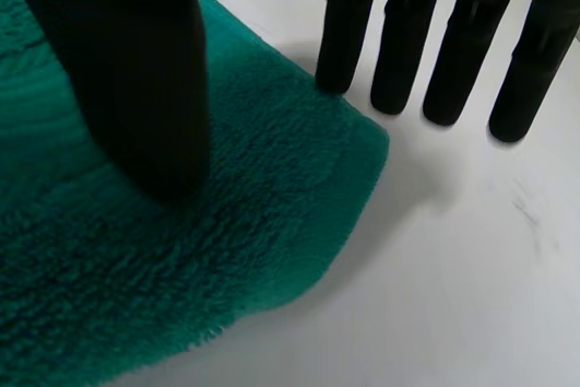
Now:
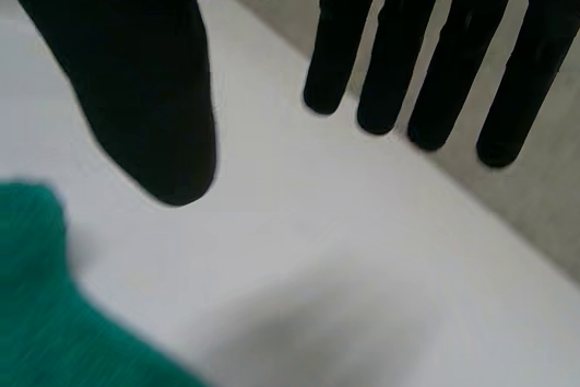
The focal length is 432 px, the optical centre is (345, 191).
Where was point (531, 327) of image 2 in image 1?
[572, 106]
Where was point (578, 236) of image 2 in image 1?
out of view
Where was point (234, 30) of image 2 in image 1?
out of view
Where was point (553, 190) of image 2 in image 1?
out of view
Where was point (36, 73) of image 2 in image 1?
out of view
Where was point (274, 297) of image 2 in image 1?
out of view
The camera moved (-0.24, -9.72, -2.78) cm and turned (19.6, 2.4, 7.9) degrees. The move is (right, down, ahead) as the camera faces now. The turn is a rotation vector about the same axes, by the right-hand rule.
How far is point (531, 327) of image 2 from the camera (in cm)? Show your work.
Same point in image 1: (572, 106)
Lens distortion: small
Corrected for the turn = (572, 106) rotated by (-19.6, -2.4, -7.9) degrees = (542, 227)
Shift in y = 227 − 327 = -100 px
Pixels from centre = 227 − 191 = 36 px
Depth = (focal length × move down − pixels from centre × move ahead) ÷ shift = (432 × (-9.72) − 36 × (-2.78)) ÷ (-100) = (-4199.04 − (-100.08)) ÷ (-100) = -4098.96 ÷ (-100) = 41.0 cm
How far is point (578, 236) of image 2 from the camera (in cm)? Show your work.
Same point in image 1: out of view, so can't triangulate
Estimated depth ≈ 55.5 cm
